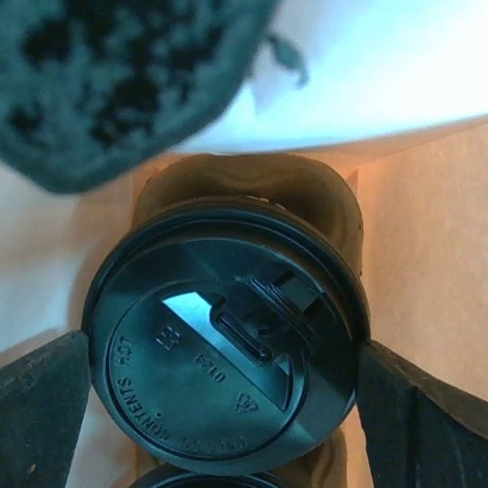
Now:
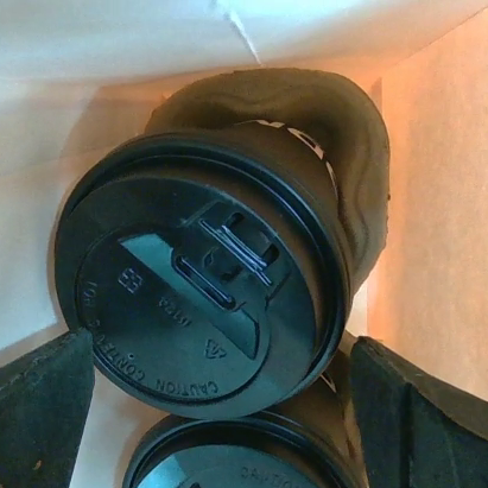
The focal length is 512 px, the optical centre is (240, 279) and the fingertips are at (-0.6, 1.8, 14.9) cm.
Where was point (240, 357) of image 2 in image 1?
[271, 411]
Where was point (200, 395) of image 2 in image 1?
[224, 452]
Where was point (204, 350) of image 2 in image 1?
[235, 405]
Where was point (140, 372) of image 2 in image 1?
[166, 431]
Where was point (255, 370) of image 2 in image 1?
[284, 423]
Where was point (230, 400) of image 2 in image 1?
[254, 456]
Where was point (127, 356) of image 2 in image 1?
[154, 416]
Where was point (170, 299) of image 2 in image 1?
[205, 355]
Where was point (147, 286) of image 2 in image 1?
[184, 343]
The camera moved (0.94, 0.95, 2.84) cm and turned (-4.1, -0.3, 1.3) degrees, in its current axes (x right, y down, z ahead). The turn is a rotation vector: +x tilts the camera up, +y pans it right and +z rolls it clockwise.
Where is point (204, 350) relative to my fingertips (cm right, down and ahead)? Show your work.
In image 1: (235, 405)
Lens distortion: small
With the camera's turn undone = (235, 405) rotated by (4.1, 0.3, -1.3) degrees = (240, 367)
Disparity in x = 240 − 204 = 36 px
Pixels from centre = 240 − 240 = 0 px
Depth = (focal length × move right − pixels from centre × move ahead) ÷ disparity = (512 × 0.94 − 0 × 2.84) ÷ 36 = (481.28 − 0) ÷ 36 = 481.28 ÷ 36 = 13.4 cm
Right of the camera = (x − centre x) × depth ÷ focal length = (204 − 240) × 13.4 ÷ 512 = -0.9 cm
Down from the camera = (y − centre y) × depth ÷ focal length = (350 − 279) × 13.4 ÷ 512 = 1.9 cm
From the fingertips = (right, down, depth) − fingertips = (-0.9, 1.9, 13.4) − (-0.6, 1.8, 14.9) = (-0.3, 0.1, -1.5) cm
If I closed now, would that point be between the fingertips? maybe
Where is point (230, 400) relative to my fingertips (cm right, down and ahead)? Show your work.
In image 1: (254, 456)
Lens distortion: small
With the camera's turn undone = (254, 456) rotated by (4.1, 0.3, -1.3) degrees = (260, 416)
Disparity in x = 260 − 230 = 30 px
Pixels from centre = 260 − 240 = 20 px
Depth = (focal length × move right − pixels from centre × move ahead) ÷ disparity = (512 × 0.94 − 20 × 2.84) ÷ 30 = (481.28 − 56.8) ÷ 30 = 424.48 ÷ 30 = 14.1 cm
Right of the camera = (x − centre x) × depth ÷ focal length = (230 − 240) × 14.1 ÷ 512 = -0.3 cm
Down from the camera = (y − centre y) × depth ÷ focal length = (400 − 279) × 14.1 ÷ 512 = 3.3 cm
From the fingertips = (right, down, depth) − fingertips = (-0.3, 3.3, 14.1) − (-0.6, 1.8, 14.9) = (0.3, 1.5, -0.8) cm
If I closed now, would that point be between the fingertips? yes
